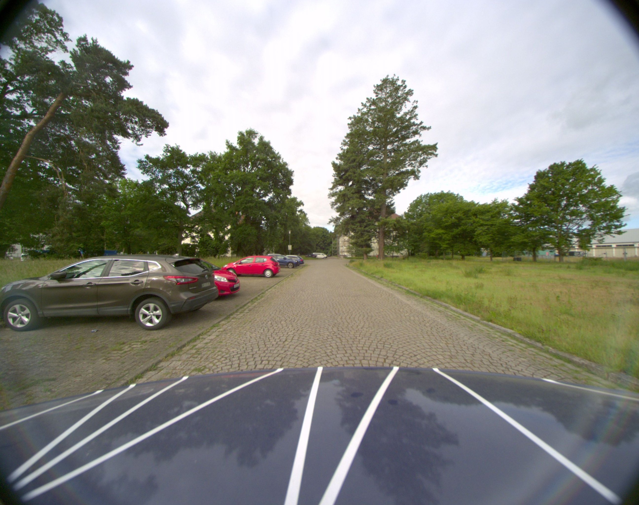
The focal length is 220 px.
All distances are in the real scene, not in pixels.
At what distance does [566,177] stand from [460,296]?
27.4 meters

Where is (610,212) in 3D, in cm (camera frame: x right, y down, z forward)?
(2692, -397, 2086)

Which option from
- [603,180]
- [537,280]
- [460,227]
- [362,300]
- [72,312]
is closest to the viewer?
[72,312]

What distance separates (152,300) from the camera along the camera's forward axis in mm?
4588

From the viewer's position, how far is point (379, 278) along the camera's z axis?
48.9 ft

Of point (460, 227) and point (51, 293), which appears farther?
point (460, 227)

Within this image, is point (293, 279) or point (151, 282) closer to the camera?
point (151, 282)

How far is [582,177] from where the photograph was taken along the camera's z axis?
2292 cm

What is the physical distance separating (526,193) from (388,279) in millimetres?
25798

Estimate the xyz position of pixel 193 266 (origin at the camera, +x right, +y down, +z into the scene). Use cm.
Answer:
(-333, 31, 585)

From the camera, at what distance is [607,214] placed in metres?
21.3

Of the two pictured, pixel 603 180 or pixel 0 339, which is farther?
pixel 603 180

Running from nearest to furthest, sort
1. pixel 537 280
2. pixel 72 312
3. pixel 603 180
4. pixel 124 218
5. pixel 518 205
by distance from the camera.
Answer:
pixel 72 312 → pixel 537 280 → pixel 603 180 → pixel 518 205 → pixel 124 218

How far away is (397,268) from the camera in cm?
2077

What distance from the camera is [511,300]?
769 centimetres

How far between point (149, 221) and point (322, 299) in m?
35.7

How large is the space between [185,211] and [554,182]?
44.6m

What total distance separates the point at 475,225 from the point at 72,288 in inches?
1688

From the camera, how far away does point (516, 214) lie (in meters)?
30.0

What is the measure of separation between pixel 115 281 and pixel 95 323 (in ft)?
3.01

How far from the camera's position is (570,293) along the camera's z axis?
881 centimetres

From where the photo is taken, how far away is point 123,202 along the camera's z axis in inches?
1699

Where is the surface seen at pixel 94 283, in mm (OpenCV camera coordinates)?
(-4669, 592, 4627)
